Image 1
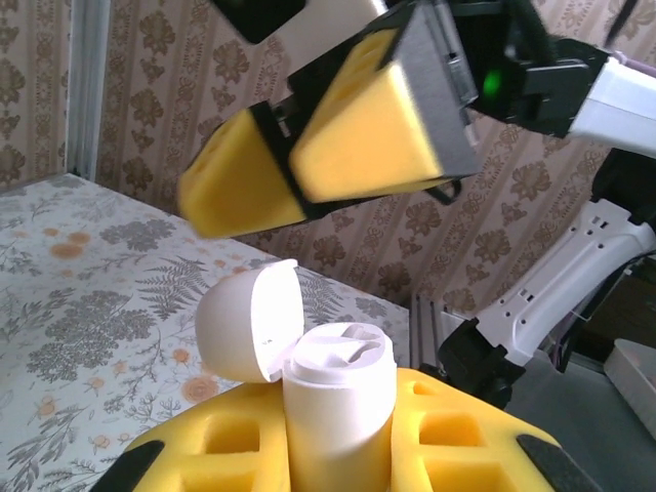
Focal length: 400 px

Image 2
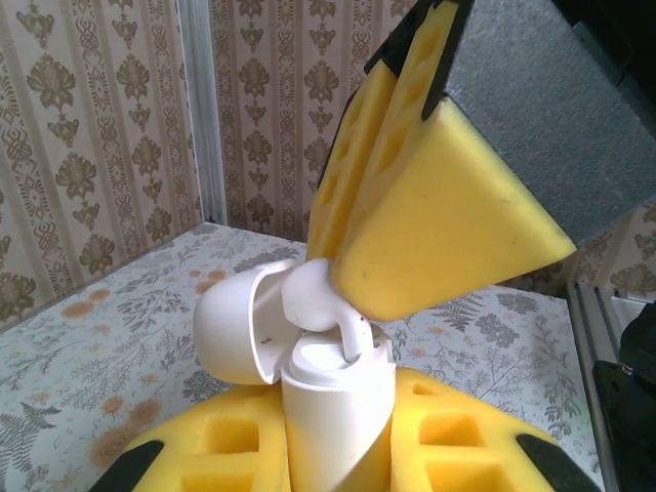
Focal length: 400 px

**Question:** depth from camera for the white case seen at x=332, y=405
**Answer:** Around 6.4 centimeters.

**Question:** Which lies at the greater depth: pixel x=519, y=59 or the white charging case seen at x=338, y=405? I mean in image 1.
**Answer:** My answer is pixel x=519, y=59.

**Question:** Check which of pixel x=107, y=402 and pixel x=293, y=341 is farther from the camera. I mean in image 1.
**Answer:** Pixel x=107, y=402 is further away.

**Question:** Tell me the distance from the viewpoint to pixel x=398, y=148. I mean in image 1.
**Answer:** 10.7 centimeters, roughly.

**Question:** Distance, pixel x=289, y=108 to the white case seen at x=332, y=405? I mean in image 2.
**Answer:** Roughly 75.4 centimeters in a straight line.

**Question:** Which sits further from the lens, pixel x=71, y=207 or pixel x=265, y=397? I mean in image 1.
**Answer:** Pixel x=71, y=207 is more distant.

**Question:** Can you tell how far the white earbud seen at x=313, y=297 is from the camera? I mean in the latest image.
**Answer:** The camera is 7.6 centimeters from the white earbud seen at x=313, y=297.

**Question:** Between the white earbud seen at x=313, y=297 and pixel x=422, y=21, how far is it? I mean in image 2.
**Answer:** Roughly 7.9 centimeters in a straight line.

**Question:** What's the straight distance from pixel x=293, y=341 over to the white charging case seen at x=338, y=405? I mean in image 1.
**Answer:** 1.9 centimeters

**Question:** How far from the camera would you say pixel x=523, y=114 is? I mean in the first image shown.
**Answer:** I'd estimate 23.9 centimeters.

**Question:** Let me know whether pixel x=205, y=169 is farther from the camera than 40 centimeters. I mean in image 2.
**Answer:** yes

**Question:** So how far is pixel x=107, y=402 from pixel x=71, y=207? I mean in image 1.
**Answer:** About 41.1 centimeters.

